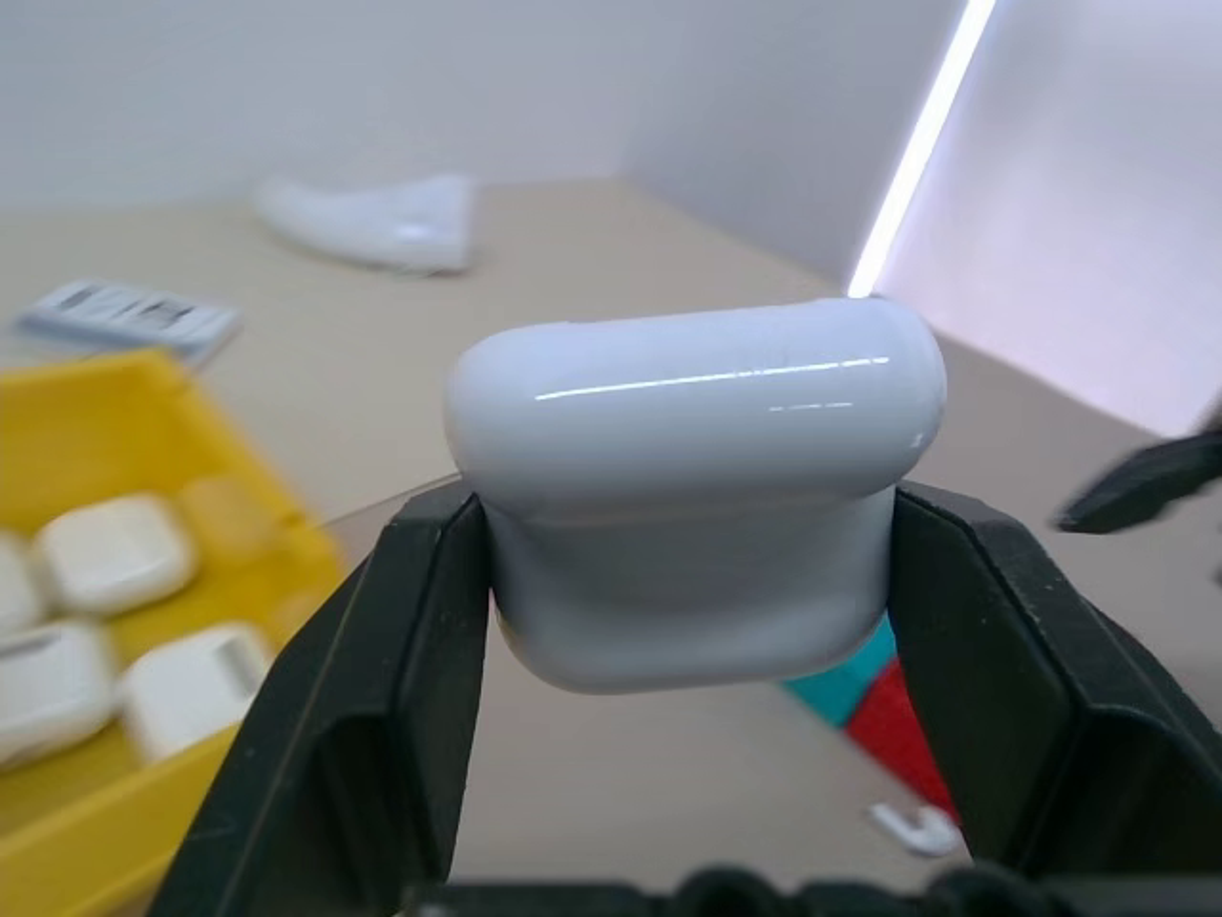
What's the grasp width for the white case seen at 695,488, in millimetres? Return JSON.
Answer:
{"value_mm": 47}
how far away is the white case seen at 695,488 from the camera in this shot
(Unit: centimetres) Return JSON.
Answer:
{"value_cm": 7.7}
